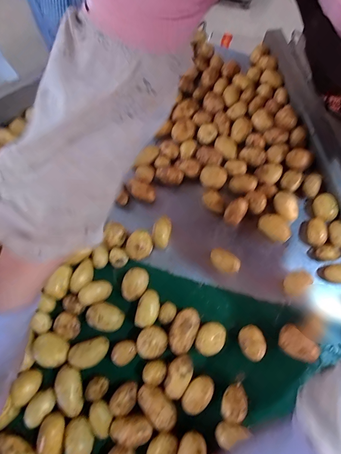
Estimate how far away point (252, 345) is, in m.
0.400
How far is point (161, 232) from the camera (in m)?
0.459
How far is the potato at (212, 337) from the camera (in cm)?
41.5
